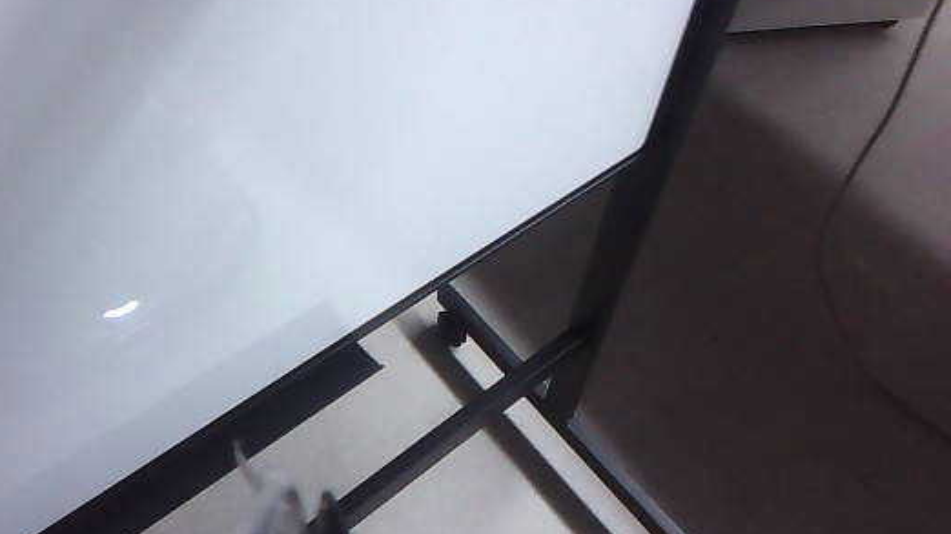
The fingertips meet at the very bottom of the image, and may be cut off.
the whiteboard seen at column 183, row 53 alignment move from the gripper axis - left: 7.8 centimetres, down: 3.8 centimetres
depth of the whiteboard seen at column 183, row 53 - 34.8 centimetres
